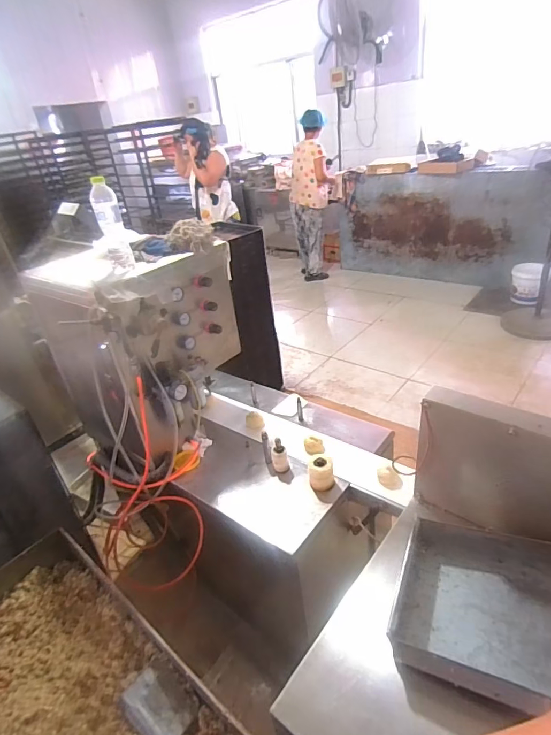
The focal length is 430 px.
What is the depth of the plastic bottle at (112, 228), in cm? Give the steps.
Opposite edges: (95, 176), (126, 270)
Physical size ≈ 26.5 cm
Apparent size = √((126 − 95)² + (270 − 176)²) = 99 px
Depth = focal length × physical size ÷ apparent size = 430 × 26.5 ÷ 99 = 115.1 cm
